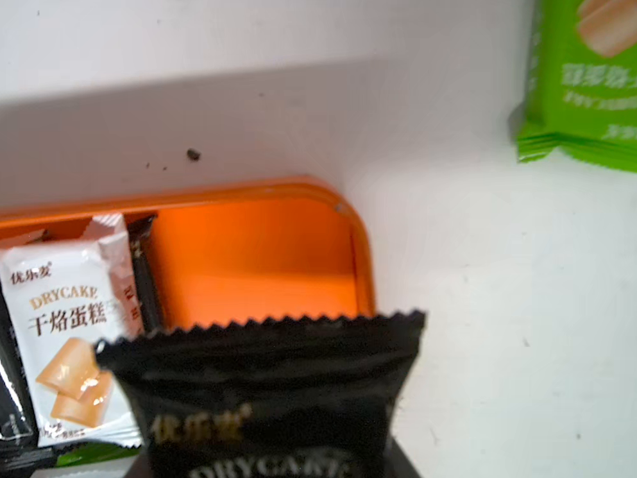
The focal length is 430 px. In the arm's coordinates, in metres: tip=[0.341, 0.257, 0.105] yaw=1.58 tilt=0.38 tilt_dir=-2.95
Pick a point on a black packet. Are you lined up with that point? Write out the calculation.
Black packet: at (269, 422)
Spot straight below the gripper: (267, 450)
Offset right in the picture ≈ 0.002 m
Offset up in the picture ≈ 0.021 m
Picture right, in the arm's axes = (cos(yaw), sin(yaw)) = (cos(1.58), sin(1.58)) = (-0.009, 1.000)
Picture up, in the arm's axes = (-sin(yaw), cos(yaw)) = (-1.000, -0.009)
Move = offset right * picture right + offset up * picture up = 0.002 * (-0.009, 1.000) + 0.021 * (-1.000, -0.009) = (-0.021, 0.002) m
Goal = tip + move = (0.341, 0.257) + (-0.021, 0.002) = (0.320, 0.259) m
Length of the move = sqrt((-0.021)^2 + 0.002^2) = 0.021 m
Lined up (within 0.02 m)? 0.021 >= 0.02, so no
